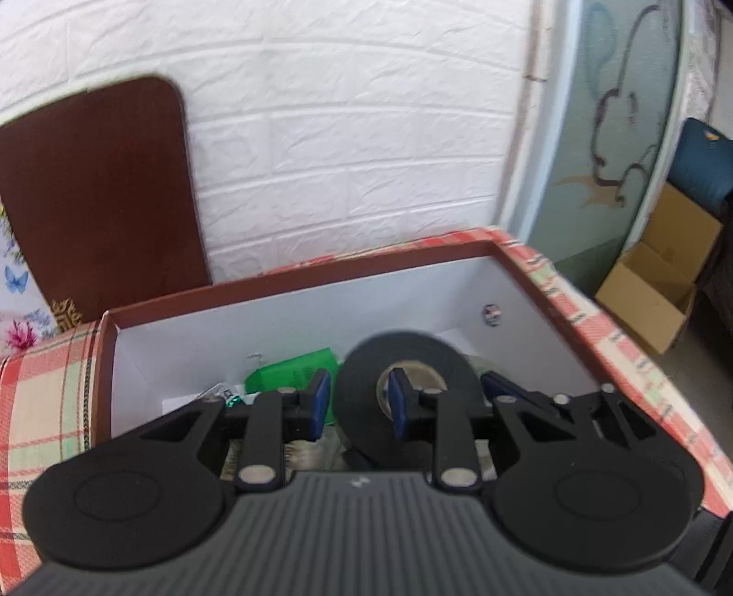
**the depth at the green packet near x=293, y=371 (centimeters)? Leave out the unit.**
25.2

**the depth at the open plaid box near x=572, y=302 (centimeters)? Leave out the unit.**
37.0

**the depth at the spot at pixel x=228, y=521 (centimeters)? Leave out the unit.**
4.8

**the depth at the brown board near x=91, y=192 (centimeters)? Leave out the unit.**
23.9

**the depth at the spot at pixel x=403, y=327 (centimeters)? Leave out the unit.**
28.6

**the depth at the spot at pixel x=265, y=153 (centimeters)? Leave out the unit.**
33.4

